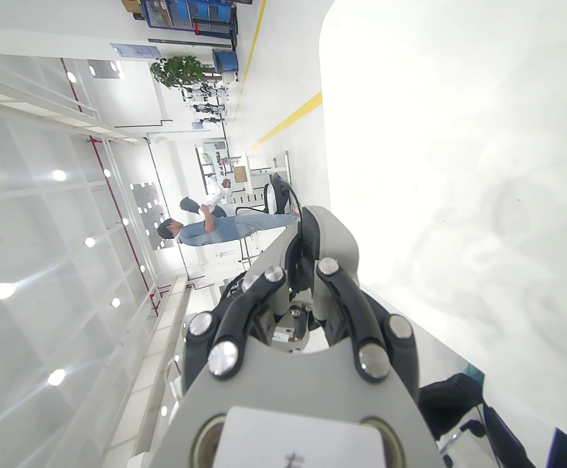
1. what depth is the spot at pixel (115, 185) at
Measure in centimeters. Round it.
I'd say 555 centimeters.
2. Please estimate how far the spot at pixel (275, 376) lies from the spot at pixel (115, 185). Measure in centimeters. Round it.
It comes to 761 centimeters.
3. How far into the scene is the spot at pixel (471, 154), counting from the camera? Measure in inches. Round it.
That's 9 inches.
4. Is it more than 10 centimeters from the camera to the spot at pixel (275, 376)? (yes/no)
No
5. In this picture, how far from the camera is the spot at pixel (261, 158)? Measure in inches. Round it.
I'd estimate 164 inches.
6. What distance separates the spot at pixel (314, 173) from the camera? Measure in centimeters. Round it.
Looks like 215 centimeters.
